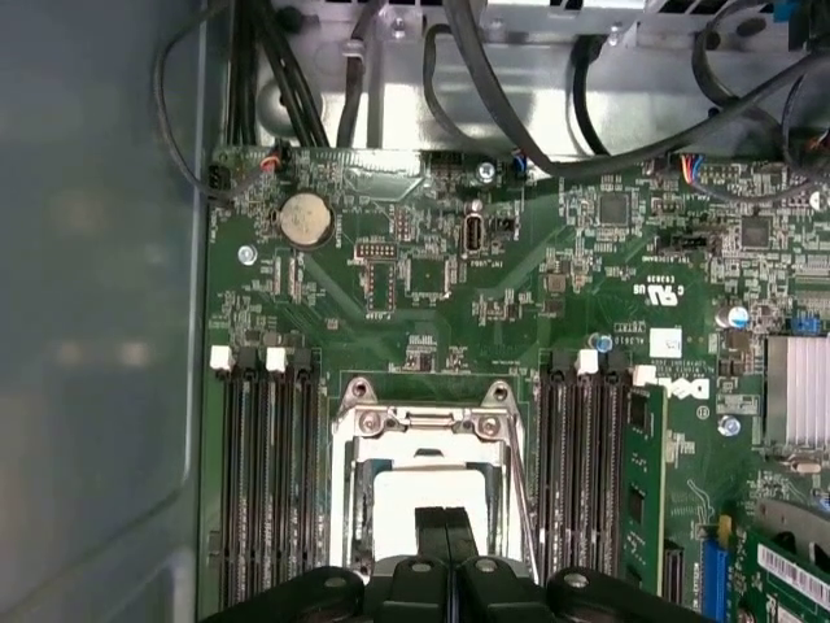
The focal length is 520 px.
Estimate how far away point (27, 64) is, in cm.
11.2
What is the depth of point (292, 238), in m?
0.20
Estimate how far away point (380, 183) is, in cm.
20.6
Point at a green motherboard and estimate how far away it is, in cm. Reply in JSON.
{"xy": [627, 297], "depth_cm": 20.6}
